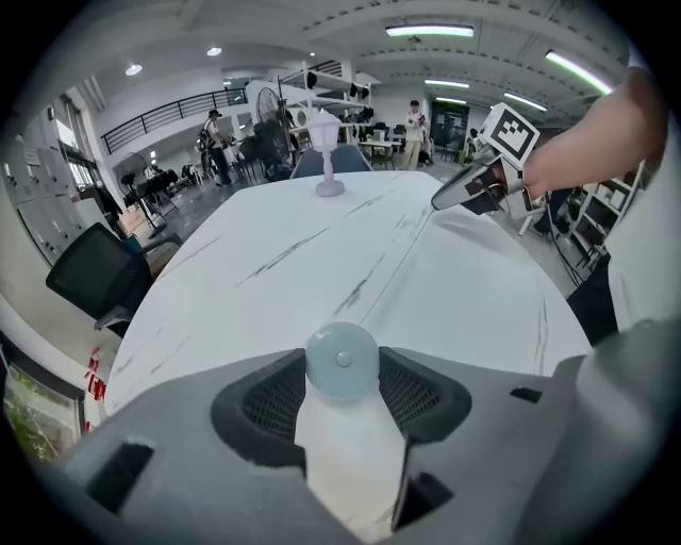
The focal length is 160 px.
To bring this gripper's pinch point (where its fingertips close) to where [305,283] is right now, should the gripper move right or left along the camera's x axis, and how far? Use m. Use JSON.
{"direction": "left", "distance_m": 0.048}

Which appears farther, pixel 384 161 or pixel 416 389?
pixel 384 161

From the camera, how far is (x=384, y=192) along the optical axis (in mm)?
367

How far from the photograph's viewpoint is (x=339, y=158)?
2.372 ft

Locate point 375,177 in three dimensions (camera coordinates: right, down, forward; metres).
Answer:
(0.113, -0.300, 0.466)

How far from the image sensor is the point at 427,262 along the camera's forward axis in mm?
193

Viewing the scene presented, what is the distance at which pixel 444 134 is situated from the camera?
390.6 centimetres

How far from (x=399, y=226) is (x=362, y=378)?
235mm

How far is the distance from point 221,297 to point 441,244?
31.5cm

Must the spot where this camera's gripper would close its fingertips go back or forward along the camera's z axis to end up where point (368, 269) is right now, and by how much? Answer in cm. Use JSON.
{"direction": "forward", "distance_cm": 8.3}

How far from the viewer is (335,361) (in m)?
0.091

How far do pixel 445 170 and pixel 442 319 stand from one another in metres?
4.997

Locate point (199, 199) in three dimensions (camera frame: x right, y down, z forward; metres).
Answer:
(-2.851, -1.449, 2.491)

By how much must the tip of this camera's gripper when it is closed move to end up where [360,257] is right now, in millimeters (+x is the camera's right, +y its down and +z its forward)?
(19, -71, 100)

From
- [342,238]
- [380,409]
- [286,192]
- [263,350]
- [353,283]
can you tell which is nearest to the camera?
[380,409]

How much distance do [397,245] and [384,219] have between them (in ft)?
0.248

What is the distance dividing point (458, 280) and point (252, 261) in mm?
279

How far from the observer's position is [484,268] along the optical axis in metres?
0.176

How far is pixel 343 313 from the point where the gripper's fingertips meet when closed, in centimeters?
4.6

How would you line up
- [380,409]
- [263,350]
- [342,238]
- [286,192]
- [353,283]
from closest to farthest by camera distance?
[380,409] → [263,350] → [353,283] → [342,238] → [286,192]

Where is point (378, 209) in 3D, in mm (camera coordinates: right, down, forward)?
(76, -122, 302)

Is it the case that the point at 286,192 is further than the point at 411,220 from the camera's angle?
Yes

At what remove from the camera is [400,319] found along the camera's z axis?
0.144 m

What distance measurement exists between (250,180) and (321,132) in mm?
3364

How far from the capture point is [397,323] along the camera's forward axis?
142 millimetres

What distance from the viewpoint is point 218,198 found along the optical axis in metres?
2.241

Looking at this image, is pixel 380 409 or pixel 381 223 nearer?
pixel 380 409
